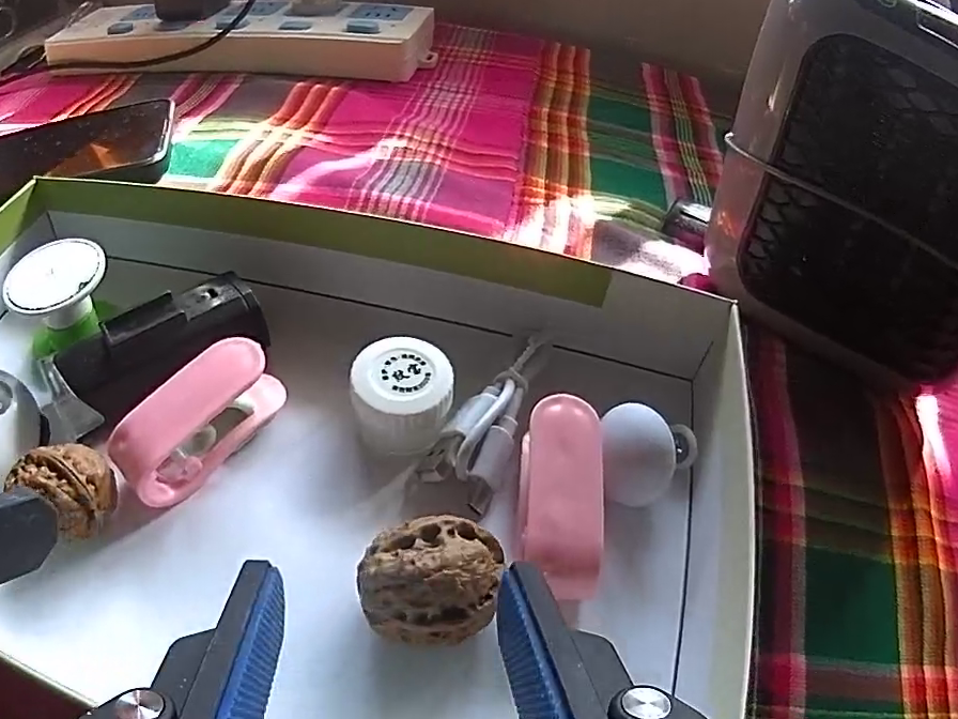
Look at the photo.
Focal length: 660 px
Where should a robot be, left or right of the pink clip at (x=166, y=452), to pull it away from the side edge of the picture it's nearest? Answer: right
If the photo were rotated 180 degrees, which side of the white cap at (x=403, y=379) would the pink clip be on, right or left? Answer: right
